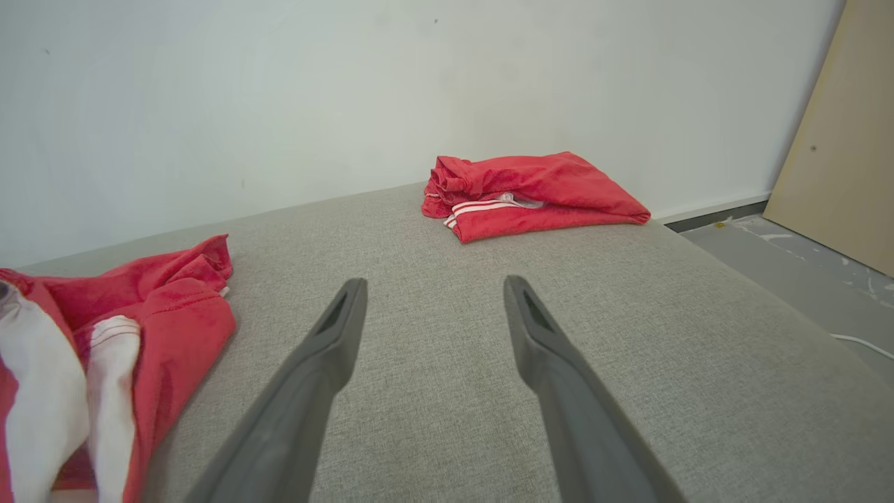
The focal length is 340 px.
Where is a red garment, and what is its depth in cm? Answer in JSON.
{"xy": [545, 193], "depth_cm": 34.6}
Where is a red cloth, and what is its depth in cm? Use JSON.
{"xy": [159, 290], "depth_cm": 22.9}
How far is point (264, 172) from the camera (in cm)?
60.0
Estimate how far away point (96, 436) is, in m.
0.165
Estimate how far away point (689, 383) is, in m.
0.200
